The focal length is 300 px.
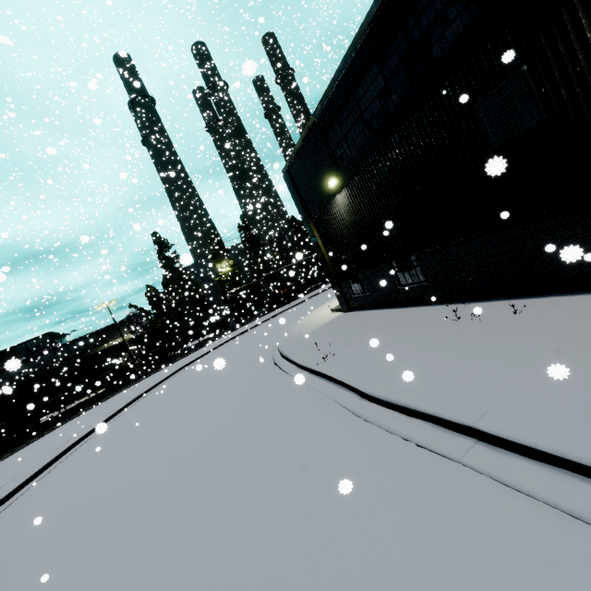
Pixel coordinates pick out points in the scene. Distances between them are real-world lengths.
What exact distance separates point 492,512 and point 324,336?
9216 mm

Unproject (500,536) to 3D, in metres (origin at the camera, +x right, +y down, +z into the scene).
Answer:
(1.84, 2.16, 2.66)

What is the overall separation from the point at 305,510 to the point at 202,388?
36.3ft

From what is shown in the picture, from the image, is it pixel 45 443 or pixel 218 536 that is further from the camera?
pixel 45 443

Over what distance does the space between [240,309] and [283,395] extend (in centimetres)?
3593

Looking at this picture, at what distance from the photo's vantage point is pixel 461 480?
3.36 m

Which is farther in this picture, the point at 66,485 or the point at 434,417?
the point at 66,485

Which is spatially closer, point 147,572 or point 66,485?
point 147,572

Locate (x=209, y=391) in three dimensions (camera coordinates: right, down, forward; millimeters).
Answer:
(-3705, 4141, 12680)

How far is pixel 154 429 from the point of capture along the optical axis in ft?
35.3

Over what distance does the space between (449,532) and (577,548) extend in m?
0.96

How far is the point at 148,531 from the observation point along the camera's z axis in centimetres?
502

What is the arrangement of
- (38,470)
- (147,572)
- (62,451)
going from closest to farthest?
(147,572) < (38,470) < (62,451)

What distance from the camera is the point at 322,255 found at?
1481 cm

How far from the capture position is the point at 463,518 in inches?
116

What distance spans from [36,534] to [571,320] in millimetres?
11924

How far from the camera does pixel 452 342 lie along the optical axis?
6324mm

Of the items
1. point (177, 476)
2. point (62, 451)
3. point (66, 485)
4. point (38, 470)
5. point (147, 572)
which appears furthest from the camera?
point (62, 451)

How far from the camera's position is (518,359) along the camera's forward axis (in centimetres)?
466

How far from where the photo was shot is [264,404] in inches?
329

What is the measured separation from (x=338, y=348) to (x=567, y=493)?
6.98m

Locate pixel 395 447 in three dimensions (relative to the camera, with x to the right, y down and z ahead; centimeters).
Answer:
(148, 224, 436)

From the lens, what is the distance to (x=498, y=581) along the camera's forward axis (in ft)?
7.72
